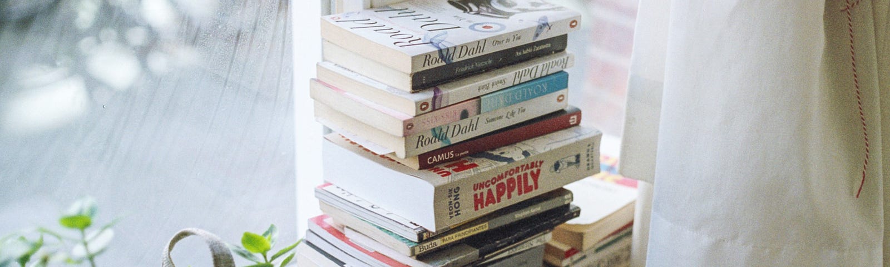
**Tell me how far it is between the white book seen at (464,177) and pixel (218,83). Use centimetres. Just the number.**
25.4

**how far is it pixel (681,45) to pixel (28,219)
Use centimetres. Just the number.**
56.7

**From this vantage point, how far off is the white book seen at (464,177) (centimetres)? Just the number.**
106.7

